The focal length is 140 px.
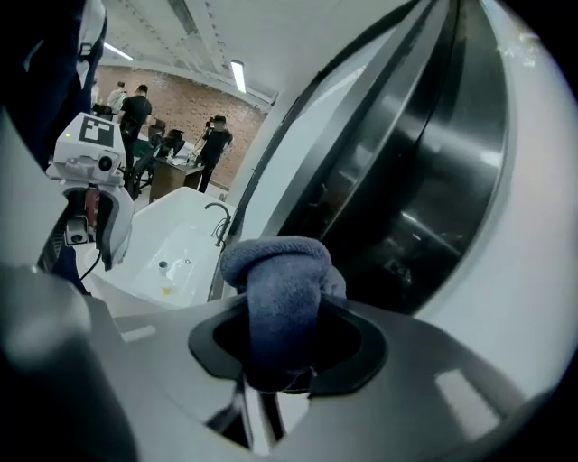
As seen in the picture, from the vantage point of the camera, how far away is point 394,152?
84mm

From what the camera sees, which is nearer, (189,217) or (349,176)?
(349,176)

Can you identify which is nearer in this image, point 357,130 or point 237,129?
point 357,130

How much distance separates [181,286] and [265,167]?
1524 mm

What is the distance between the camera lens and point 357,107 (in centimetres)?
10.8

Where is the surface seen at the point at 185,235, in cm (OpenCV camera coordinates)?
(-118.9, 10.0, 133.9)

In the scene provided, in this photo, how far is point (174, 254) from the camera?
110.3cm

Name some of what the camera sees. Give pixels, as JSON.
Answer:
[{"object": "dark blue cloth", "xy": [280, 279]}]

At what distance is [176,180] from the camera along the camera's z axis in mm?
1402

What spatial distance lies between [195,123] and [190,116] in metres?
0.276

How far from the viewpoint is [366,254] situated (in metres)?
0.101

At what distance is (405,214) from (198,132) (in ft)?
14.297

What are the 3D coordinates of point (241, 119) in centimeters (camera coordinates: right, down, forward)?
(-118.1, -268.7, 275.3)

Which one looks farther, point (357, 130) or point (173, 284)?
point (173, 284)

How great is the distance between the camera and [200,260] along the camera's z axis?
120.5cm

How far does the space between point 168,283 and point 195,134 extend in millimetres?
3743

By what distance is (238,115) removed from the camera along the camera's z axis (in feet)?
8.877

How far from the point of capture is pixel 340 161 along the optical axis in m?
0.122
